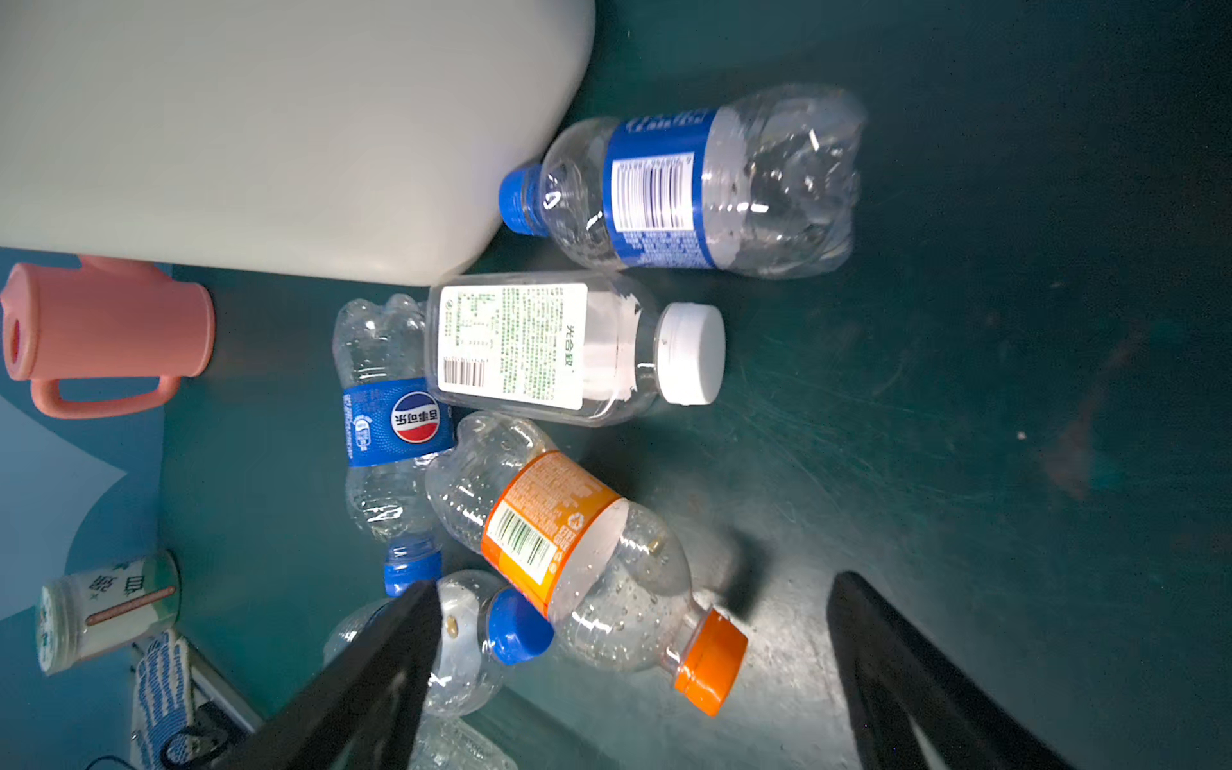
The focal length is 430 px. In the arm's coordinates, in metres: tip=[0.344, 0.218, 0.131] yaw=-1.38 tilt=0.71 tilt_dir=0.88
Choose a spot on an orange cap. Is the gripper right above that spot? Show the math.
Orange cap: at (708, 672)
Going straight down, the gripper lands at: (738, 486)
Offset right in the image ≈ -0.002 m
Offset up in the image ≈ -0.055 m
Image right, in the arm's axes = (cos(yaw), sin(yaw)) = (cos(-1.38), sin(-1.38)) = (0.190, -0.982)
Image up, in the arm's axes = (-sin(yaw), cos(yaw)) = (0.982, 0.190)
Move = offset right × image right + offset up × image up = -0.002 × (0.190, -0.982) + (-0.055) × (0.982, 0.190) = (-0.054, -0.008) m
Target = tip + move = (0.344, 0.218) + (-0.054, -0.008) = (0.290, 0.210) m
Length of the move = √((-0.054)² + (-0.008)²) = 0.055 m
Lined up (within 0.02 m)? 0.055 ≥ 0.02, so no
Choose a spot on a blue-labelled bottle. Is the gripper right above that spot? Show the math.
Blue-labelled bottle: at (729, 188)
Going straight down, the gripper lands at: (738, 486)
Offset right in the image ≈ 0.012 m (measured in the arm's xy plane; from this camera angle, the point appears left of the landing spot)
Offset up in the image ≈ 0.105 m
Image right, in the arm's axes = (cos(yaw), sin(yaw)) = (cos(-1.38), sin(-1.38)) = (0.190, -0.982)
Image up, in the arm's axes = (-sin(yaw), cos(yaw)) = (0.982, 0.190)
Move = offset right × image right + offset up × image up = 0.012 × (0.190, -0.982) + 0.105 × (0.982, 0.190) = (0.105, 0.008) m
Target = tip + move = (0.344, 0.218) + (0.105, 0.008) = (0.449, 0.226) m
Length of the move = √(0.105² + 0.008²) = 0.105 m
Lined up (within 0.02 m)? 0.105 ≥ 0.02, so no
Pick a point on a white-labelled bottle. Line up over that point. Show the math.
White-labelled bottle: at (545, 346)
Going straight down, the gripper lands at: (738, 486)
Offset right in the image ≈ -0.078 m
Offset up in the image ≈ 0.060 m
Image right, in the arm's axes = (cos(yaw), sin(yaw)) = (cos(-1.38), sin(-1.38)) = (0.190, -0.982)
Image up, in the arm's axes = (-sin(yaw), cos(yaw)) = (0.982, 0.190)
Move = offset right × image right + offset up × image up = -0.078 × (0.190, -0.982) + 0.060 × (0.982, 0.190) = (0.044, 0.088) m
Target = tip + move = (0.344, 0.218) + (0.044, 0.088) = (0.388, 0.306) m
Length of the move = √(0.044² + 0.088²) = 0.098 m
Lined up before the move (within 0.02 m)? 0.098 ≥ 0.02, so no
